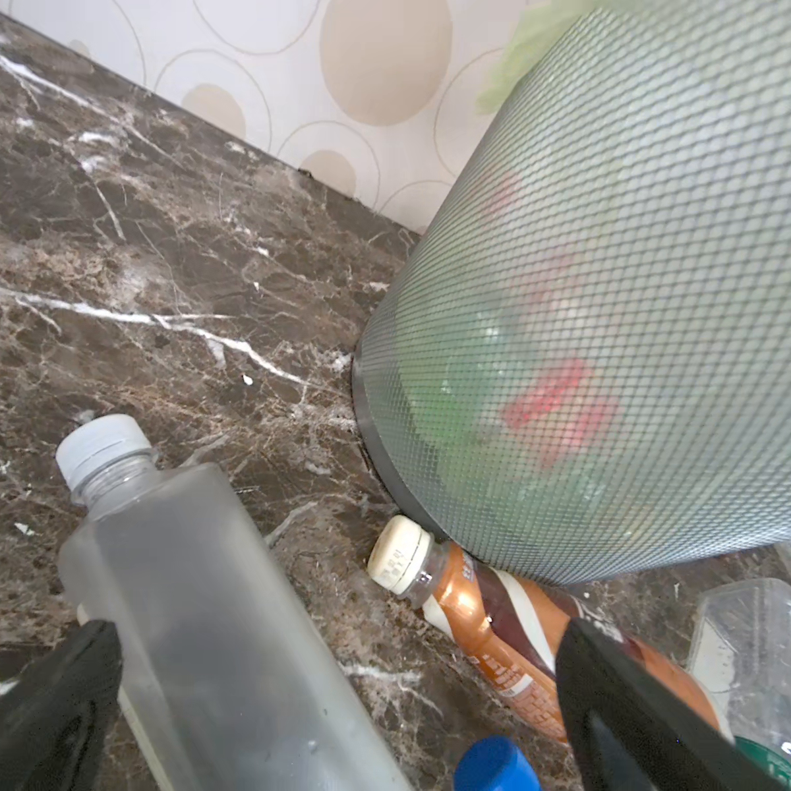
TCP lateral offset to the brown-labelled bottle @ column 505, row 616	right: 78 millimetres
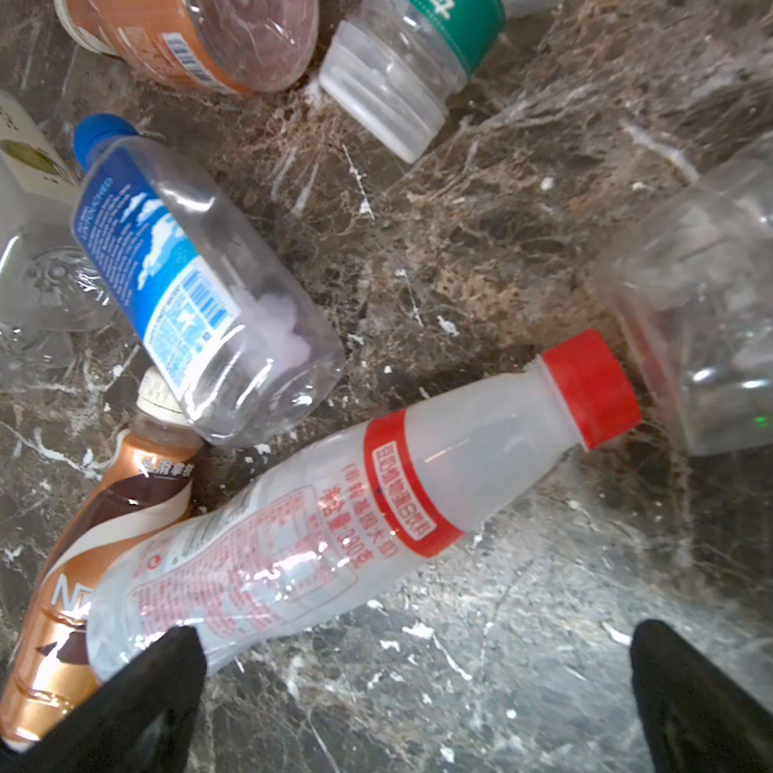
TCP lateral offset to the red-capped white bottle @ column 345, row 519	left: 19 millimetres
